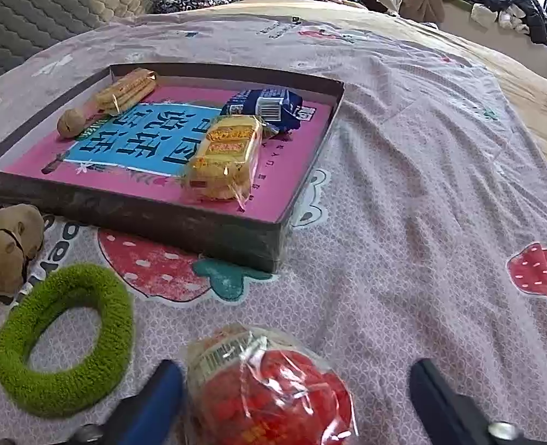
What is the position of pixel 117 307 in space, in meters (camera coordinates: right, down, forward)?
(-0.070, 0.035, 0.134)

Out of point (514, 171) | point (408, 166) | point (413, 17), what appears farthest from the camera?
point (413, 17)

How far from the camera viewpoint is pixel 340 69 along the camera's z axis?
410 millimetres

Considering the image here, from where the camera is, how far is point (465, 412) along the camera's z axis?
64 millimetres

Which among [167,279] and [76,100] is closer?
[167,279]

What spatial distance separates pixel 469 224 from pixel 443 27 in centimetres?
261.7

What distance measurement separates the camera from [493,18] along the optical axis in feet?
5.852

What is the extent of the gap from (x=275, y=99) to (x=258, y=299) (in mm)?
187

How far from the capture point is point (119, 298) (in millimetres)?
138

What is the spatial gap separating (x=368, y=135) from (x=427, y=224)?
118 mm

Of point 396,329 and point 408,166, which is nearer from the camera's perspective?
point 396,329

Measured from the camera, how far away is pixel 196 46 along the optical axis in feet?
1.609

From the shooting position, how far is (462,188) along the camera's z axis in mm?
245

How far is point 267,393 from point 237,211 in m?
0.142

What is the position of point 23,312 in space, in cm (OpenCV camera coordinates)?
(-12.7, 3.9, 12.9)

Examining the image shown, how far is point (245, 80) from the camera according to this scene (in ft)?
1.151

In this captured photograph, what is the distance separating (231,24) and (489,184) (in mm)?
608

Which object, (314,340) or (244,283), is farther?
(244,283)

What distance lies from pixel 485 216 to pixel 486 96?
1.184ft

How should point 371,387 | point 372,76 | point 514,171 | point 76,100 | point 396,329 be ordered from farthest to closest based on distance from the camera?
point 372,76 → point 76,100 → point 514,171 → point 396,329 → point 371,387

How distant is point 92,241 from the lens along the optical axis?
0.196 meters

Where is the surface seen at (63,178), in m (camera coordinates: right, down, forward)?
(-0.179, -0.043, 0.245)

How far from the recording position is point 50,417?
10.5cm
